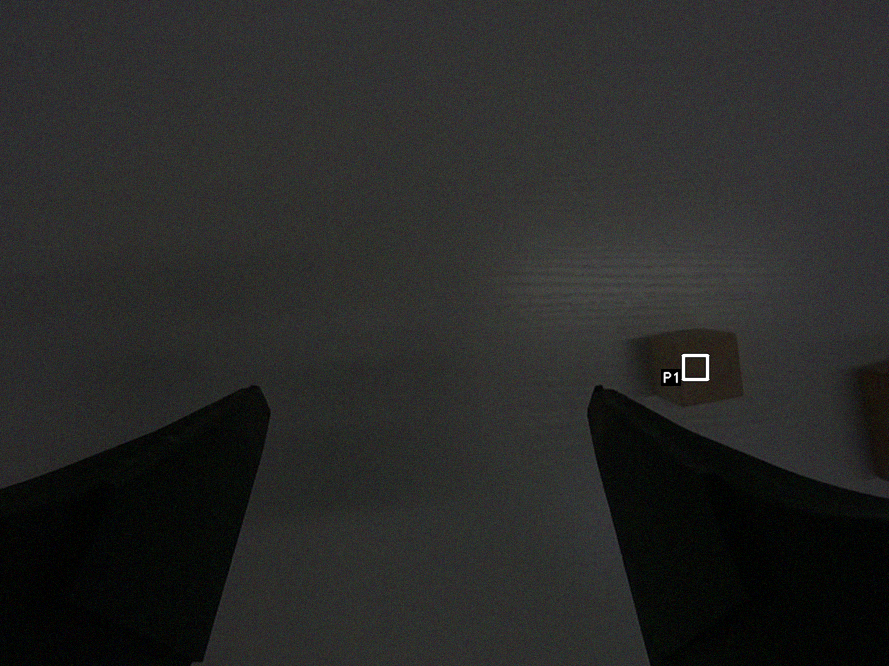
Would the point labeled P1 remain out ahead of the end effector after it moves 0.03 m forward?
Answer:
Yes.
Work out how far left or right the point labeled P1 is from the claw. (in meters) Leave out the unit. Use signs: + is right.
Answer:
0.117
